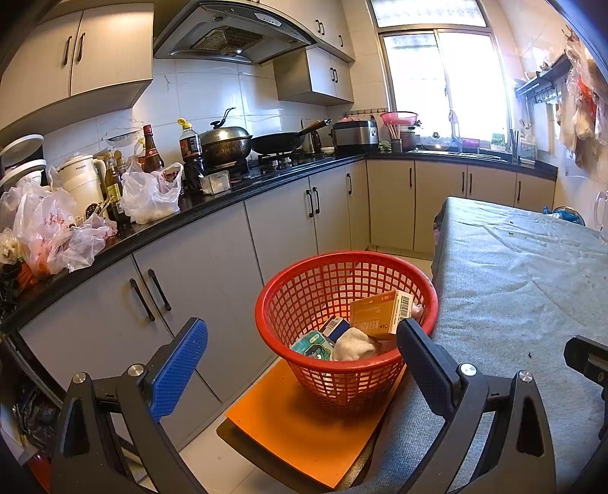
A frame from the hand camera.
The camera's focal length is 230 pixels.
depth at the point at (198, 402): 65.7 centimetres.
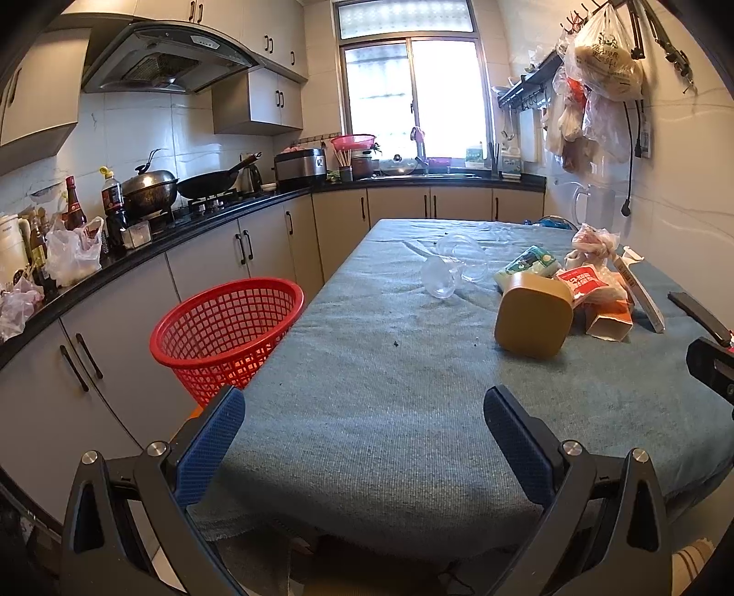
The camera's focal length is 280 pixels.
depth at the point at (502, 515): 10.1 centimetres.
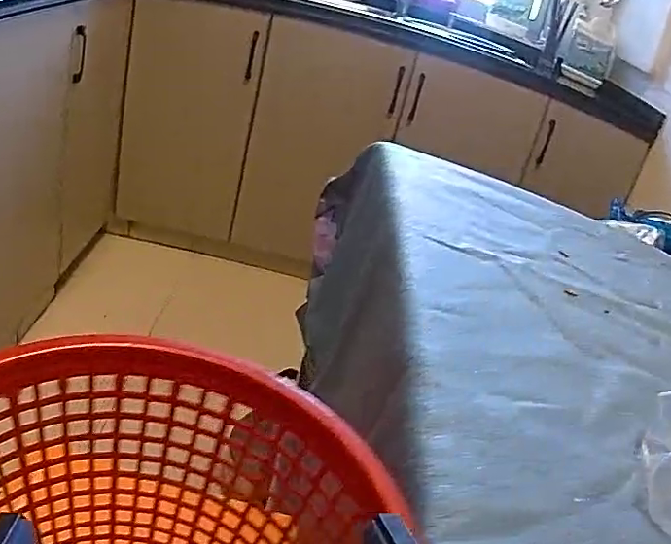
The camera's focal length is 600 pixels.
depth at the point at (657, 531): 25.4 centimetres.
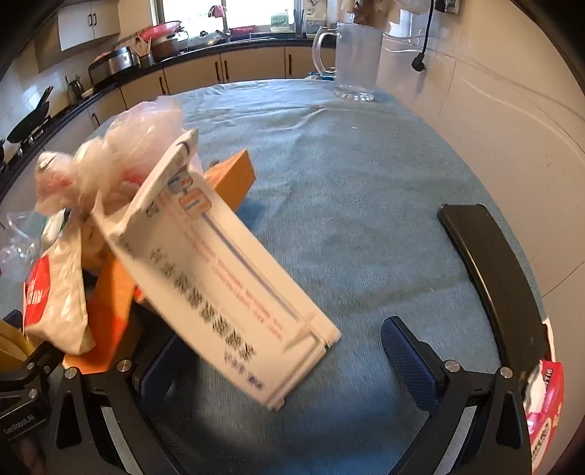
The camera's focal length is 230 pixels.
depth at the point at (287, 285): 9.8 centimetres.
